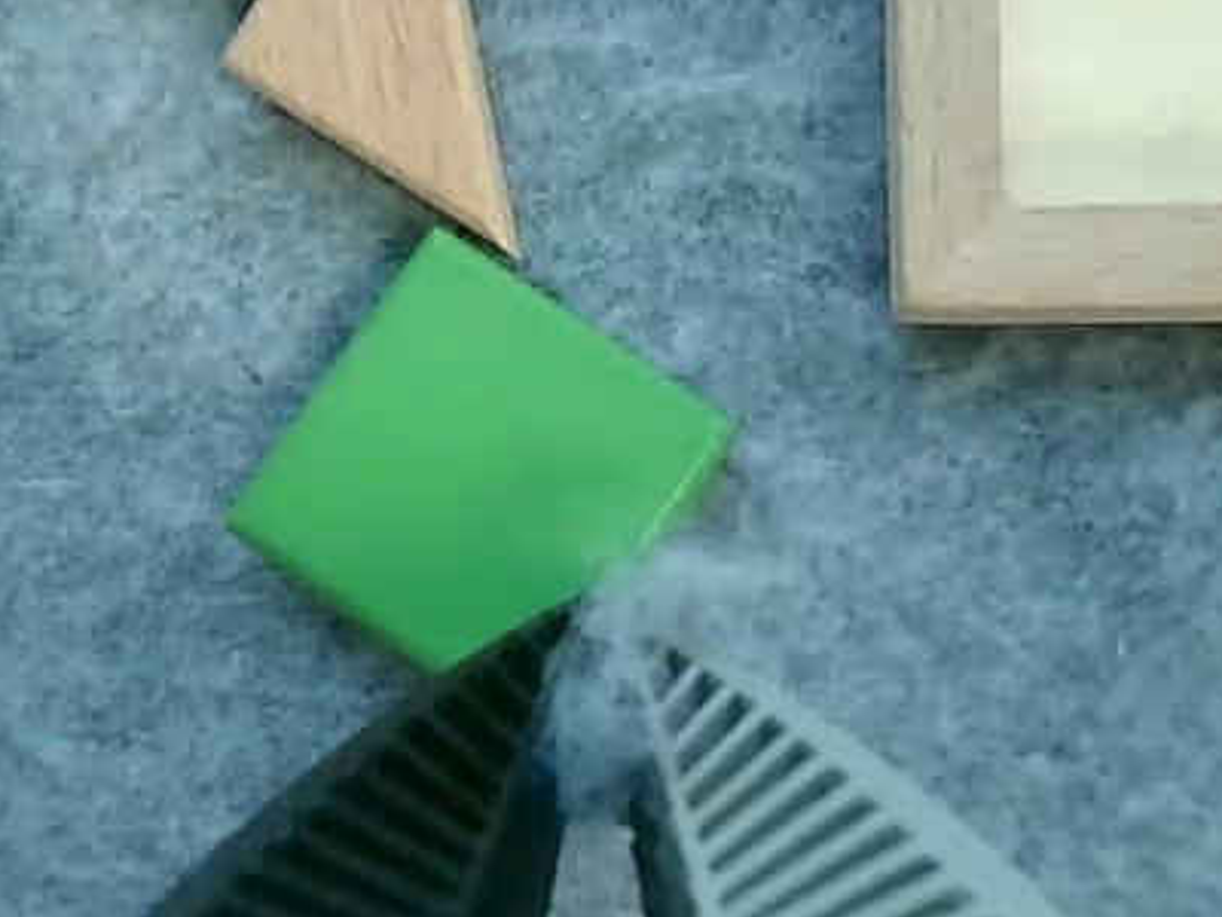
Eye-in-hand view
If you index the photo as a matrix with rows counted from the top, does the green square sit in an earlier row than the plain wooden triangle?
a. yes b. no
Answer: b
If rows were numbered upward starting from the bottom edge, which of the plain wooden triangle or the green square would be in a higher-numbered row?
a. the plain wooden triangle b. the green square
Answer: a
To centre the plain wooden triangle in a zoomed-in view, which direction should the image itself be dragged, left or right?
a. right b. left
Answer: a
